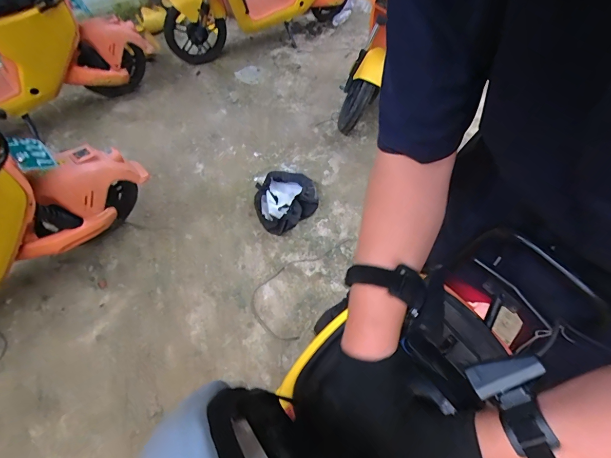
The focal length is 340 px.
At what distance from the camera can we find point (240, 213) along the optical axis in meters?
1.560

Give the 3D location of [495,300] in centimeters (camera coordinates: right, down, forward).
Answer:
(30.3, 11.4, 53.9)

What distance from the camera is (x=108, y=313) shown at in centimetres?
120.9

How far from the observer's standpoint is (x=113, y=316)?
3.931ft

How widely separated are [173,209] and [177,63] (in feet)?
4.536

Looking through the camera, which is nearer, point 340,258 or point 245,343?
point 245,343

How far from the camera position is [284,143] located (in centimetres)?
188.0

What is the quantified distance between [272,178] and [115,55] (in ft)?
3.441

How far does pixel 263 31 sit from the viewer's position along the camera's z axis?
249.9cm

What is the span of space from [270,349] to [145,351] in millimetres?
426

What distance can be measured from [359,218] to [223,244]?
0.608m

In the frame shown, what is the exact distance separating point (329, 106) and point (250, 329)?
1.490 meters

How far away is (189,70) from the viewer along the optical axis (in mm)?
2347

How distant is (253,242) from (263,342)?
446 millimetres

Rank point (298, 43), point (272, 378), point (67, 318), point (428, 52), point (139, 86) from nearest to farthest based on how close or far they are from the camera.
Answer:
point (428, 52) → point (272, 378) → point (67, 318) → point (139, 86) → point (298, 43)

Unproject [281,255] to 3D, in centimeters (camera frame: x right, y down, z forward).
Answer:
(-9.8, 11.1, 138.9)

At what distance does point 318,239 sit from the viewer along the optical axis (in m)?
1.452

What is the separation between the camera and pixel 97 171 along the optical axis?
1119 mm

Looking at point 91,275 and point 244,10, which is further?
point 244,10

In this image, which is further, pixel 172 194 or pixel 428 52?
pixel 172 194

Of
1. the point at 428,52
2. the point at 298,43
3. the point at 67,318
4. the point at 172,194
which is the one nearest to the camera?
the point at 428,52

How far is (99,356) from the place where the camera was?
1.116 metres

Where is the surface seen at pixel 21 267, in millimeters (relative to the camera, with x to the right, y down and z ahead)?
(-1020, 138, 1213)
